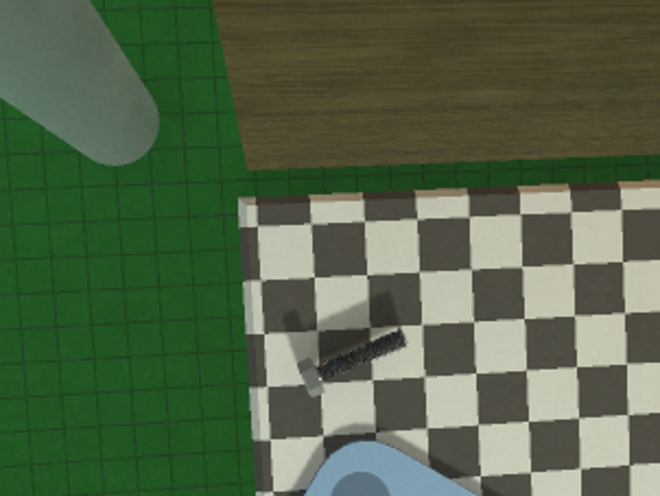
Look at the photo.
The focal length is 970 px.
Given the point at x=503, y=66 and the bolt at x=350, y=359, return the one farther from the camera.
The point at x=503, y=66

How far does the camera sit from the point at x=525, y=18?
About 45.4 centimeters

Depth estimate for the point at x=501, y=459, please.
About 23.1 centimeters

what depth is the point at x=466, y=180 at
About 102.3 centimeters

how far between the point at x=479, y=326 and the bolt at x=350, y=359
About 3.3 centimeters

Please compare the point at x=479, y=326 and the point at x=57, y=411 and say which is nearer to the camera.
The point at x=479, y=326

